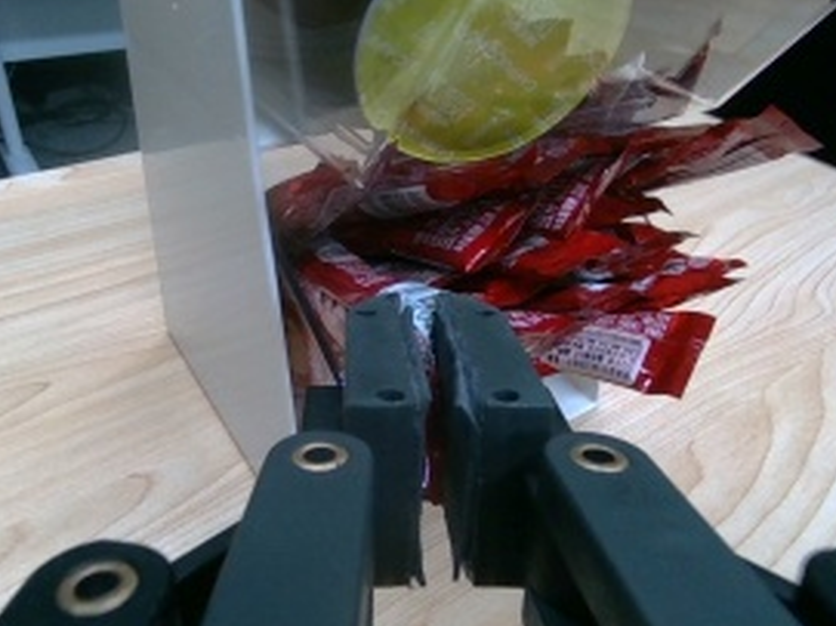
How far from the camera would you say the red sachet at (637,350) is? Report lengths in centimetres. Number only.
16.4

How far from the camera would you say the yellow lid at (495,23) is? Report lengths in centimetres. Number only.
11.6

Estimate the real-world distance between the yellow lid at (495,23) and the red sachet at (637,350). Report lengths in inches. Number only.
3.5

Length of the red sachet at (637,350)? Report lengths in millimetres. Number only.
36

